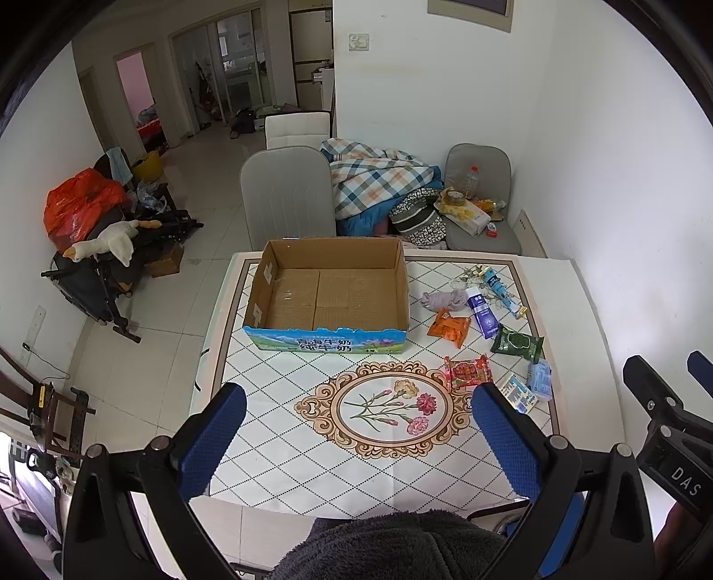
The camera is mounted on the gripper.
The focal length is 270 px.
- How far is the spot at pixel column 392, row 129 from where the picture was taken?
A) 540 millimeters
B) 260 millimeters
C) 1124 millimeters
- C
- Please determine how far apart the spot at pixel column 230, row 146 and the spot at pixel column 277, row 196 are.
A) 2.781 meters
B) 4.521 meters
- A
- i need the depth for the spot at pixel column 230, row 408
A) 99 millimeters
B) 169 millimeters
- A
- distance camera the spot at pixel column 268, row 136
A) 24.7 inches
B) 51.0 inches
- B
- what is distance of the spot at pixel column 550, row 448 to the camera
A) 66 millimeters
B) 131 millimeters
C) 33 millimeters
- A
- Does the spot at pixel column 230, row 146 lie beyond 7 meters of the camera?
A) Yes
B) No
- B
